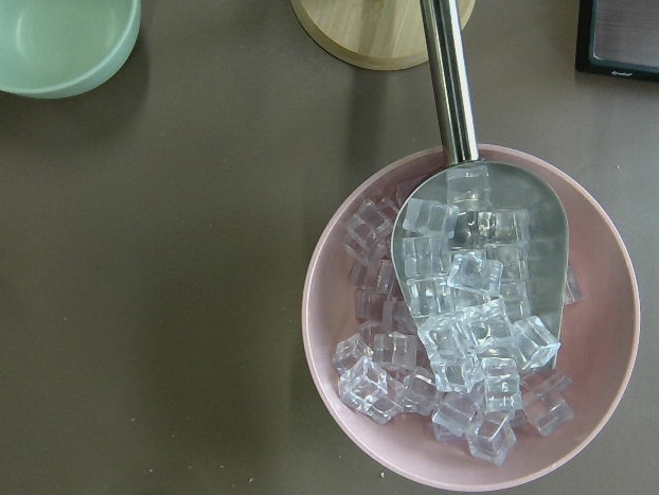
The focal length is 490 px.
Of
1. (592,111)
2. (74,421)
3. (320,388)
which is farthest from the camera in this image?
(592,111)

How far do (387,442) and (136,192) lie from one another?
0.828 feet

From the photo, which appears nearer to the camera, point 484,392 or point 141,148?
point 484,392

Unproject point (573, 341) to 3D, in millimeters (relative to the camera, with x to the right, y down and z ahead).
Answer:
(166, 64, 333)

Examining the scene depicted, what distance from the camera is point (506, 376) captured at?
0.291 m

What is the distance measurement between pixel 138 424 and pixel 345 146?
0.261 m

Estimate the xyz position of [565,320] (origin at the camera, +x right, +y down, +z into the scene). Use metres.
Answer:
(0.165, 0.051, 0.342)

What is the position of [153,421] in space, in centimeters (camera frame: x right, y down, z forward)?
(-13.1, 12.9, 36.3)

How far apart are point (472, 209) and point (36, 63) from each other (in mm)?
327

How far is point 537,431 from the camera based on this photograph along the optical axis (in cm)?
30.7

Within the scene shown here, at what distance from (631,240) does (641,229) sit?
0.039 feet

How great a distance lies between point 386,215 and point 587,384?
16.6cm

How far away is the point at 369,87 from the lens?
0.386m

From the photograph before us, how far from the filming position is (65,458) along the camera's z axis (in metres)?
0.358

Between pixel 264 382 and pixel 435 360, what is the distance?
0.140 meters

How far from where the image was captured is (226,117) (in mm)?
377

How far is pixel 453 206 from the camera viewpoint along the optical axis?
0.955ft

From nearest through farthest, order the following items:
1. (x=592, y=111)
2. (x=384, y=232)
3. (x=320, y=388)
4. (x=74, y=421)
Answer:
(x=320, y=388) < (x=384, y=232) < (x=74, y=421) < (x=592, y=111)

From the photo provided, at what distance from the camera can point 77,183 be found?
367 millimetres

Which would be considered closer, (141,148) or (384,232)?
(384,232)

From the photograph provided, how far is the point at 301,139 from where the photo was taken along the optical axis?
0.380 m

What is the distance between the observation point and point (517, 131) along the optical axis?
0.392 metres
